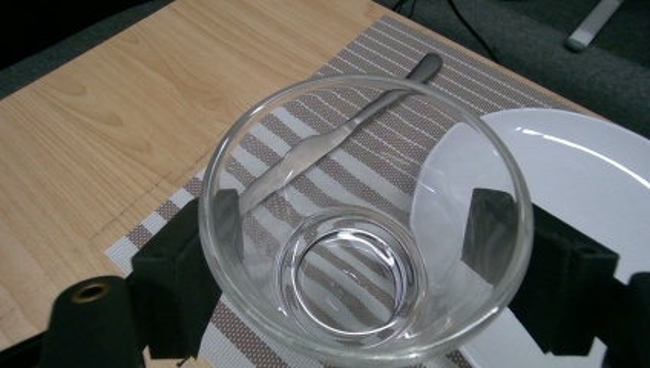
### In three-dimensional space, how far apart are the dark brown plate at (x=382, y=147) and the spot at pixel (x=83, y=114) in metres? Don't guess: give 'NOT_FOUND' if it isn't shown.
NOT_FOUND

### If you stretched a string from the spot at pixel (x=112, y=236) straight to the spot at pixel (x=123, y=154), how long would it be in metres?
0.062m

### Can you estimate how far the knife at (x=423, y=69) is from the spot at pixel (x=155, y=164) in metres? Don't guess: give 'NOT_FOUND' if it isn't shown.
0.216m

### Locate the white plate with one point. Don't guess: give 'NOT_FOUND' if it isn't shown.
(x=583, y=167)

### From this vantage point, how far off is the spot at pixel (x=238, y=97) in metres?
0.260m

